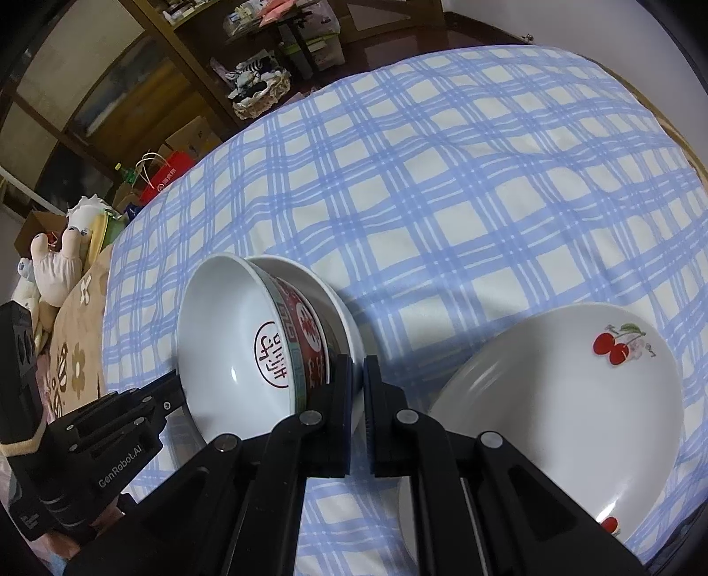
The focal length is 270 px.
- how far is the white bowl at (x=341, y=310) from the red-patterned bowl at (x=248, y=350) in real life
- 0.078 metres
- how far is point (x=275, y=179) from point (x=366, y=337) in real life
- 0.179 metres
- how far is point (x=276, y=212) from point (x=227, y=411) in real life
- 0.164 metres
- how far is point (x=257, y=200) from point (x=285, y=157) in real life
- 0.062 metres
- Under 0.16 metres from the camera, point (x=275, y=179)?
- No
- Tell me: point (x=366, y=337) or the white bowl at (x=341, y=310), which is nearer the camera?
- The white bowl at (x=341, y=310)
